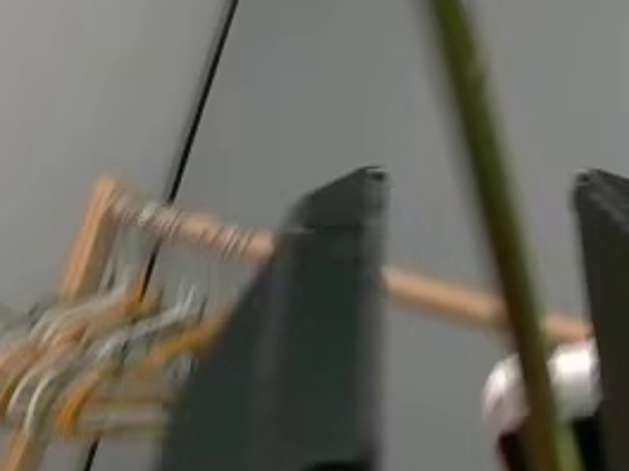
The spot at column 611, row 234 is at a depth of 8.8 centimeters.
Along the camera's viewing axis, the spot at column 160, row 241 is 85.3 centimeters out.
The distance between the lens and the spot at column 72, row 388 is 73.8 centimeters.
The spot at column 353, row 246 appears at a camera distance of 8.1 centimeters.
The distance from the camera to the spot at column 289, row 441 comes out to 7.0 centimeters.
In camera coordinates, the spot at column 70, row 367 has a depth of 74.8 centimeters.
